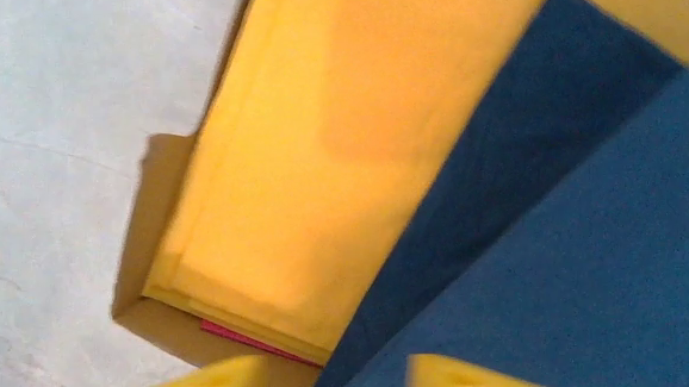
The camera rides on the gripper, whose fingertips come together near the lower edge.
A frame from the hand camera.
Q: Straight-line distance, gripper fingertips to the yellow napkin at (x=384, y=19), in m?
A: 0.121 meters.
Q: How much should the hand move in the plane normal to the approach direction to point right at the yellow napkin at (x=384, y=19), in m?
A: Right 0.017 meters, then up 0.059 meters.
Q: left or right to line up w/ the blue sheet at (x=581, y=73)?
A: Right.
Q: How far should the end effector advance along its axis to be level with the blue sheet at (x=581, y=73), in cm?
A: 9.8 centimeters.
